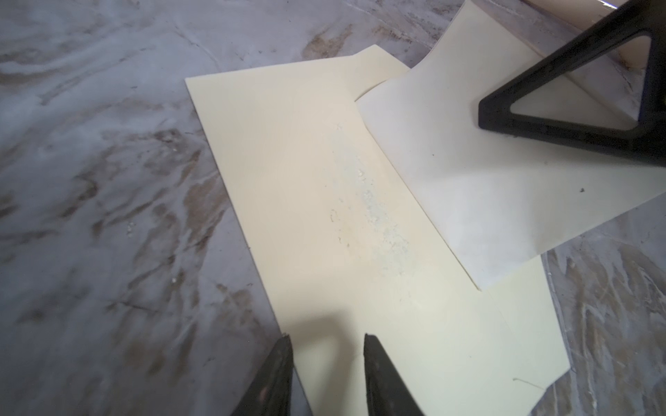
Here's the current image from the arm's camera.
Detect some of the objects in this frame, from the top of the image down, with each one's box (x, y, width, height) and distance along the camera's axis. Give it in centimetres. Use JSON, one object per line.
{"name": "cream paper sheet", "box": [358, 1, 308, 288], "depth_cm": 13.2}
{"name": "cream paper sheet", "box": [187, 46, 382, 370], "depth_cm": 11.7}

